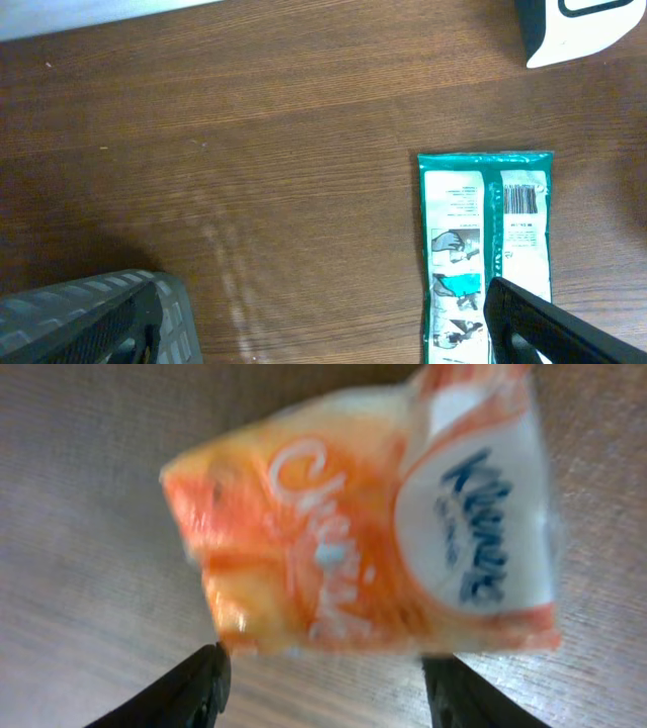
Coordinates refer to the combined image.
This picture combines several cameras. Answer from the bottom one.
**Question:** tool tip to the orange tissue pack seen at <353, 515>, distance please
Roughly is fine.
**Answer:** 5 cm

